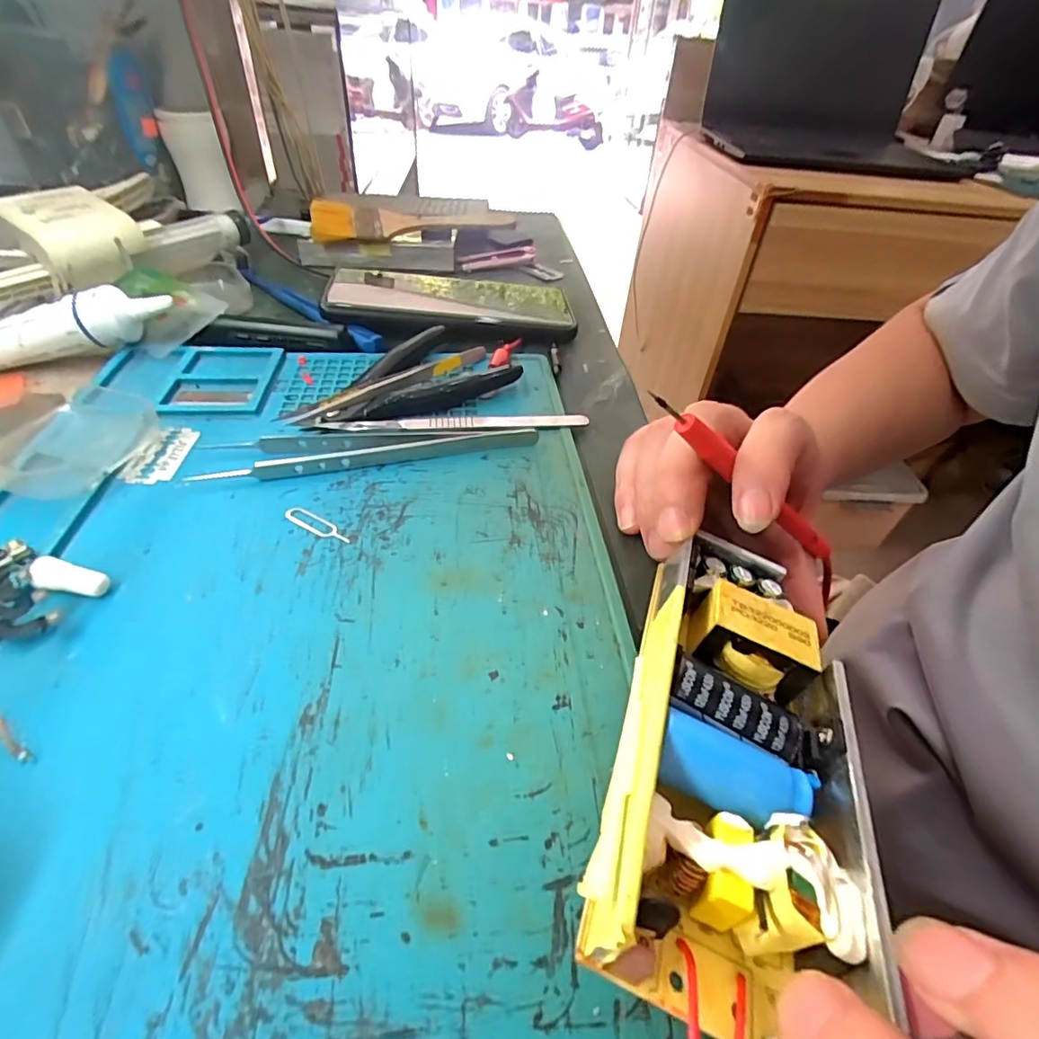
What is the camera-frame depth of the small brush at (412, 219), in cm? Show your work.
Edges: (309, 219), (515, 219)
Actual size across the line of sight ≈ 17.2 cm
Apparent size = 515 - 309 = 206 px
Focal length ≈ 540 px
Depth = focal length · actual size / apparent size = 540 · 17.2 / 206 = 45.1 cm
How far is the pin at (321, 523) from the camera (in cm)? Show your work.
Edges: (286, 510), (350, 542)
Actual size across the line of sight ≈ 3.0 cm
Apparent size = √((350 - 286)² + (542 - 510)²) = 72 px
Depth = focal length · actual size / apparent size = 540 · 3.0 / 72 = 22.5 cm
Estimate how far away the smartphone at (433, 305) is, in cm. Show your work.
Edges: (324, 294), (574, 315)
Actual size across the line of sight ≈ 17.5 cm
Apparent size = √((574 - 324)² + (315 - 294)²) = 251 px
Depth = focal length · actual size / apparent size = 540 · 17.5 / 251 = 37.6 cm
